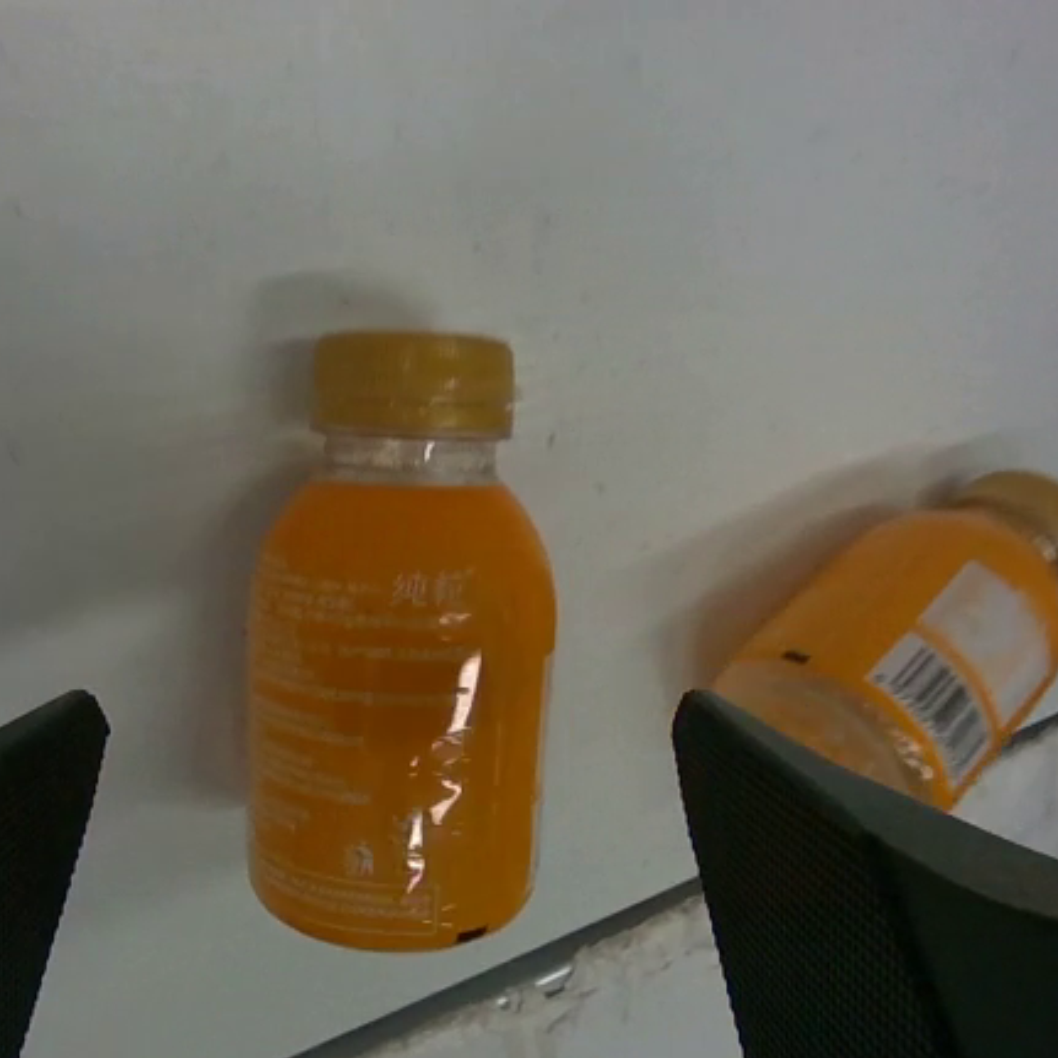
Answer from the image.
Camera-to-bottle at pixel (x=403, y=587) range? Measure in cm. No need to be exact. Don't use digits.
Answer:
seventeen centimetres
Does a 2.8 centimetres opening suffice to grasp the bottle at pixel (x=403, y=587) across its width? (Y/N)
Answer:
N
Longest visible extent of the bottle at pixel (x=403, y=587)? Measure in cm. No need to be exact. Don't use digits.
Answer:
eleven centimetres
